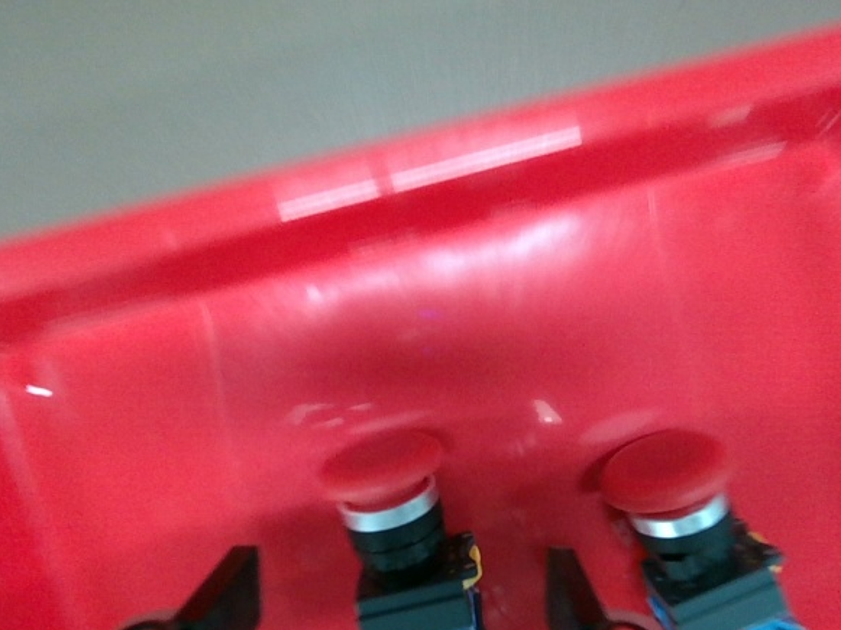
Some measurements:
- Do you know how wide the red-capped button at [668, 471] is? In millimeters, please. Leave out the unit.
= 37
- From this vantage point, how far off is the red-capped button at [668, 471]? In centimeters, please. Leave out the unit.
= 16.1
